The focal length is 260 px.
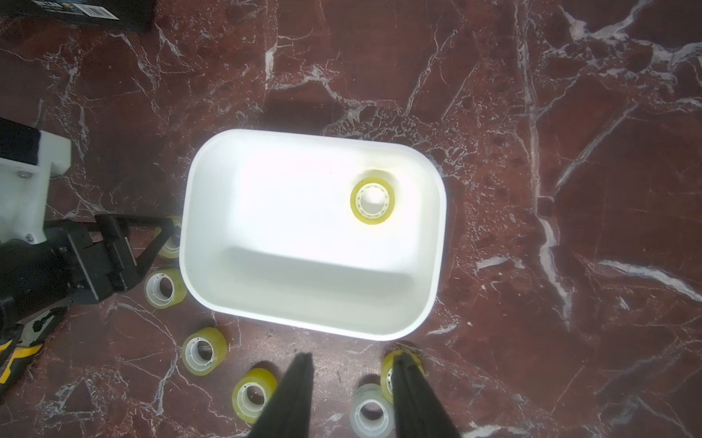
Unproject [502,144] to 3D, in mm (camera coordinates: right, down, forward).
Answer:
(165, -76, 288)

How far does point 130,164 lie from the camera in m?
0.337

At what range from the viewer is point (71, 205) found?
1.133ft

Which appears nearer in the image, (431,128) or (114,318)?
(431,128)

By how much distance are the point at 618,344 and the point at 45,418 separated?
689 mm

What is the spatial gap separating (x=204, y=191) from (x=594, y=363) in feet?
1.433

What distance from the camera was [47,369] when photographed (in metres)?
0.346

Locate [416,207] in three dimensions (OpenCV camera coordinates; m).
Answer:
(0.072, -0.012, 0.291)

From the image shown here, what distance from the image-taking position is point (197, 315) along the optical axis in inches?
12.77

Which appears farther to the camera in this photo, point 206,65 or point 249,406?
point 206,65

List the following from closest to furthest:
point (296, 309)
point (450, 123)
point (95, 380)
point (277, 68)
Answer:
point (296, 309), point (450, 123), point (277, 68), point (95, 380)

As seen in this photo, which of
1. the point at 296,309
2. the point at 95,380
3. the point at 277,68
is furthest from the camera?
the point at 95,380

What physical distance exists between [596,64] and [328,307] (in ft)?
1.222

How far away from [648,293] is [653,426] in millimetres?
125

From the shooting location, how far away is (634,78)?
27.4 cm

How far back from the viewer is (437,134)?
0.970 ft

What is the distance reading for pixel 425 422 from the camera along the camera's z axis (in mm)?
64

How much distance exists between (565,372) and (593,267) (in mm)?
107

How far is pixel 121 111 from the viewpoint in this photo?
33.9cm

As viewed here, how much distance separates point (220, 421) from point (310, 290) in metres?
0.189

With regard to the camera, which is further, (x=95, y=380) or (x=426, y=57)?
(x=95, y=380)

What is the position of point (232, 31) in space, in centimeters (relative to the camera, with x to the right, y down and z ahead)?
(-14.7, -21.6, 32.4)

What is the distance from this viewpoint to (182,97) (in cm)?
33.0
